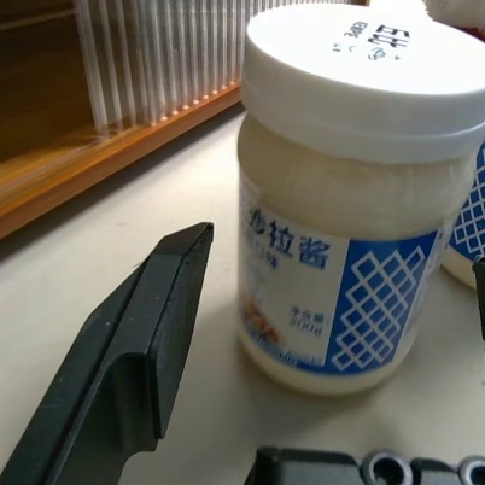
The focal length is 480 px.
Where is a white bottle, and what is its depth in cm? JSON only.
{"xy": [369, 104], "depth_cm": 8.7}
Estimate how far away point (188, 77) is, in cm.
23.9
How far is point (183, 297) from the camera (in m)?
0.088
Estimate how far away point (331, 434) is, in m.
0.131
